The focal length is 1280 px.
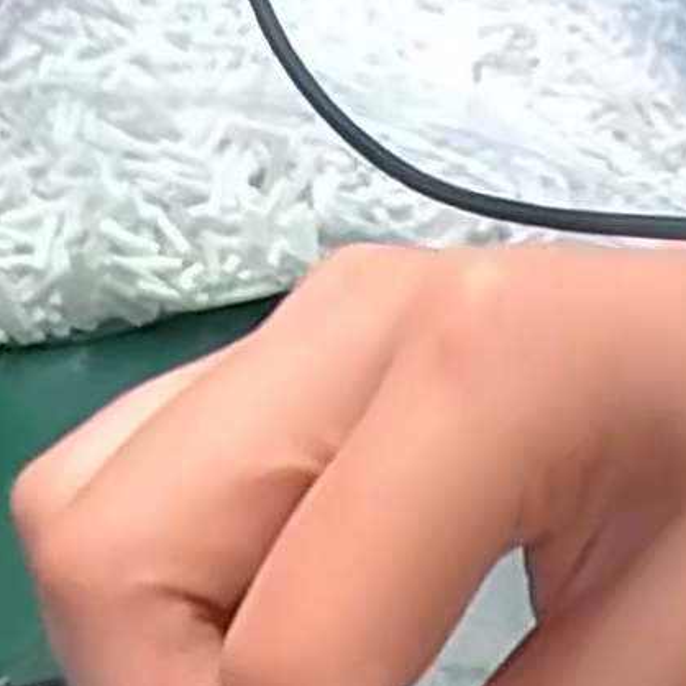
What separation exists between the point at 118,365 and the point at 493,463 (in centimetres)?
34.2

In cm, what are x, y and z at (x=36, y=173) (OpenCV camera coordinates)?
(-11.0, -6.1, 46.2)

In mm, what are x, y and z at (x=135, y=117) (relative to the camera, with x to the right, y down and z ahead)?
(-77, -84, 475)

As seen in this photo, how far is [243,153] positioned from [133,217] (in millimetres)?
51

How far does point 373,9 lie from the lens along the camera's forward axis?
519 mm

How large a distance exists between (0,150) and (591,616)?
375mm

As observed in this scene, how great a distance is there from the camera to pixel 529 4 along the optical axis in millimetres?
518

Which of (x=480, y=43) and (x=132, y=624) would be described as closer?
(x=132, y=624)

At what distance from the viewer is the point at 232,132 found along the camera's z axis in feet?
1.581

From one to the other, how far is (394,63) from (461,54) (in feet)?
0.090

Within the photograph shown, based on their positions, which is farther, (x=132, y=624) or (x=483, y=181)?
(x=483, y=181)

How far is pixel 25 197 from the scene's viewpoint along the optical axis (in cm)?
45.4

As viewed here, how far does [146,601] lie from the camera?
0.121 m

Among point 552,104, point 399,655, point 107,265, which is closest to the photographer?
point 399,655

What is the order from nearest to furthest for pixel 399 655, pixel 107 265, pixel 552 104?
1. pixel 399 655
2. pixel 107 265
3. pixel 552 104

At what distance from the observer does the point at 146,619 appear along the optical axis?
121 millimetres

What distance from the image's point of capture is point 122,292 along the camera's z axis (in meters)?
0.441

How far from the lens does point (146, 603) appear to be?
0.121 meters

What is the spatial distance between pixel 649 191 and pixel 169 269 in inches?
6.68

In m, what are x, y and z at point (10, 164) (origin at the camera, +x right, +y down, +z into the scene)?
(-0.119, -0.064, 0.463)

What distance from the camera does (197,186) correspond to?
460 mm

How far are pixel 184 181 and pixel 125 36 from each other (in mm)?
81

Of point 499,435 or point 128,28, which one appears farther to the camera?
point 128,28
